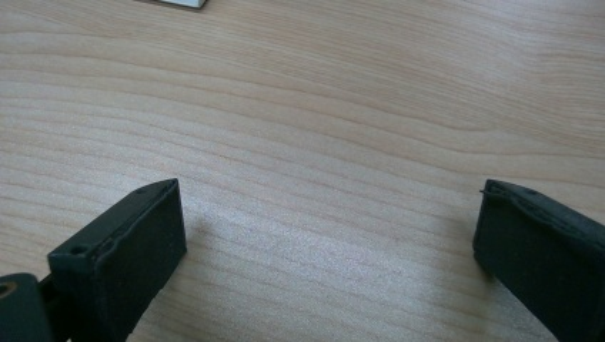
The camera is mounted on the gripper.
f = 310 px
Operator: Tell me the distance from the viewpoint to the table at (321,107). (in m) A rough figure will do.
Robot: The table at (321,107) is at a depth of 0.12 m.
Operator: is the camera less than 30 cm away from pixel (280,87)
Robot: yes
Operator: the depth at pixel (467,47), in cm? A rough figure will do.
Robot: In camera coordinates, pixel (467,47) has a depth of 14 cm.
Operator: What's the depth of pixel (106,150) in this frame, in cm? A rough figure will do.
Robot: Seen from the camera, pixel (106,150) lies at a depth of 11 cm.
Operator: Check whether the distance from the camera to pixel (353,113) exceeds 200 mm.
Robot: no
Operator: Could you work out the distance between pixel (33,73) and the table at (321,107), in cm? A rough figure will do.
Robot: distance from pixel (33,73) to the table at (321,107) is roughly 12 cm
